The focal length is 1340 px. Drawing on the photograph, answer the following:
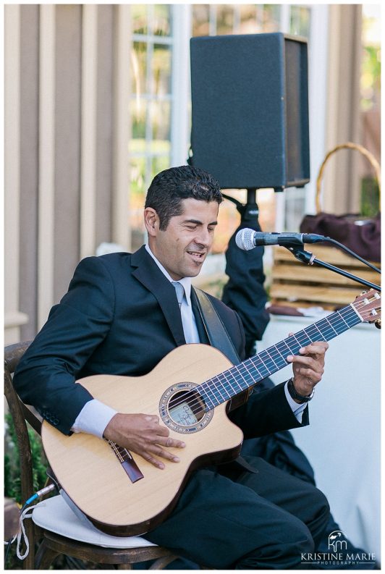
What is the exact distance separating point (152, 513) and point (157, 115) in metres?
5.48

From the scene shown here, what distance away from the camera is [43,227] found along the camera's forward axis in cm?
708

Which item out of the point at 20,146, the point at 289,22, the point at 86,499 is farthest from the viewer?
the point at 289,22

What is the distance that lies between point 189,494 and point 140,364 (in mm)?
429

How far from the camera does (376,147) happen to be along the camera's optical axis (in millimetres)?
17047

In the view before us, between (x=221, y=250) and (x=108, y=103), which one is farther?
(x=221, y=250)

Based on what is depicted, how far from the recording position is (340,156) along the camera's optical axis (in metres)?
12.1

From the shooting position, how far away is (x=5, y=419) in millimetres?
6502

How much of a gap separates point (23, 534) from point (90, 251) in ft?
12.5

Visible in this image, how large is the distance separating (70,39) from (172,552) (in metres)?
4.16

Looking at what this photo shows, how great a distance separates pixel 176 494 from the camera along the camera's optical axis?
3610 mm

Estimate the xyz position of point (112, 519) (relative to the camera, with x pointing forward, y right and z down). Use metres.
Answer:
(3.54, -0.21, 0.61)

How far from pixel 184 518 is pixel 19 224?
3.53m

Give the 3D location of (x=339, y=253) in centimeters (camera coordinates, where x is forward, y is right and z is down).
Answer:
(602, 66, -15)

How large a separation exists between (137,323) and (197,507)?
0.60 meters

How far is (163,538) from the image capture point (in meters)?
3.64

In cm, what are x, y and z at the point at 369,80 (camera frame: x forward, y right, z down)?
(2595, 343, -400)

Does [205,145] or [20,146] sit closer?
[205,145]

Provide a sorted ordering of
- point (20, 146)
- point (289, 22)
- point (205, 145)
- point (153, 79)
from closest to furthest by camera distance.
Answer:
point (205, 145)
point (20, 146)
point (153, 79)
point (289, 22)

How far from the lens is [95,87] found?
7.48 m

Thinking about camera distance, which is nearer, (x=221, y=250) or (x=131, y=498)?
(x=131, y=498)

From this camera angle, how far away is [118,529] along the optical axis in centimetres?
355

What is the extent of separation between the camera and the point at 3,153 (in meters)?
6.55
